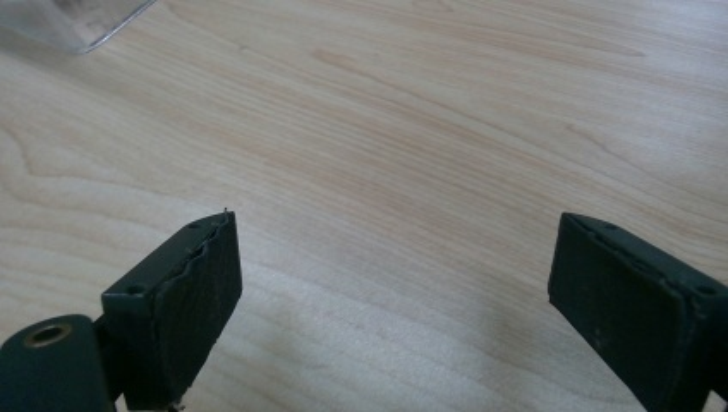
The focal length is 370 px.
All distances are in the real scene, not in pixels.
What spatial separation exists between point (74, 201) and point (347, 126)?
109 millimetres

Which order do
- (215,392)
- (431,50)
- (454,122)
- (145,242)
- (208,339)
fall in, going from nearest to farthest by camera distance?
(208,339) → (215,392) → (145,242) → (454,122) → (431,50)

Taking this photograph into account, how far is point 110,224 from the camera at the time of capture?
0.135m

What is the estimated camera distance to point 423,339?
0.114m

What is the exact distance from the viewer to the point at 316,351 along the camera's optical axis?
0.113 meters

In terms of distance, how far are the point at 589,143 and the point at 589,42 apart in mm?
63

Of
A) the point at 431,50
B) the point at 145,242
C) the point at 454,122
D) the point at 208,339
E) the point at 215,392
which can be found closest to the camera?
the point at 208,339

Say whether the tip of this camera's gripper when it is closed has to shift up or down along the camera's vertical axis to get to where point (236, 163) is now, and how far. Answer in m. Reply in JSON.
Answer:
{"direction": "up", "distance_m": 0.023}

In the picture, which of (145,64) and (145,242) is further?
(145,64)

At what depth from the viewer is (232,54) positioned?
179 millimetres

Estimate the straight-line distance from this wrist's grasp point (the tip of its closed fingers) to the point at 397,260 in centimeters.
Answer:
1.8

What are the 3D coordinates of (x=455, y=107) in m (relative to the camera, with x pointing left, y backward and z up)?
(-0.039, -0.159, 0.042)

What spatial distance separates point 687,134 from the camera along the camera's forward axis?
149 mm

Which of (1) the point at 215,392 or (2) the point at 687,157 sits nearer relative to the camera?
(1) the point at 215,392

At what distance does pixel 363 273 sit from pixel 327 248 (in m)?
0.016

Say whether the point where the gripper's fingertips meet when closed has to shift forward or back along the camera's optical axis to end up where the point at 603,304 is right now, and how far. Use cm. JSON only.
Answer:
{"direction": "back", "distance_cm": 3.7}

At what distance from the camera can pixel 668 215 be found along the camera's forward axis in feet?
0.432

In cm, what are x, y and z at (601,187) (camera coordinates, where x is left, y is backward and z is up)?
(-8.9, -13.8, 0.7)

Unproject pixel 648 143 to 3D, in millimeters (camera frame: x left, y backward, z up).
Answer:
(-113, -147, 25)

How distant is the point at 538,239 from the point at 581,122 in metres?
0.060

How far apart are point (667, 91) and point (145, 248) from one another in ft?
0.720

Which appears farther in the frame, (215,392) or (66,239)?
(66,239)

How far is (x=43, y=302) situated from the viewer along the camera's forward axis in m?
0.121

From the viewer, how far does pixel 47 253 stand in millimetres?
130

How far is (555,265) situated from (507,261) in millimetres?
34

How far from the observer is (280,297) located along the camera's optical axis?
121 millimetres

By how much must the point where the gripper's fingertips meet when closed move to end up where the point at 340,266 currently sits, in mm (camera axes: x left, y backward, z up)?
(16, -13, -14)
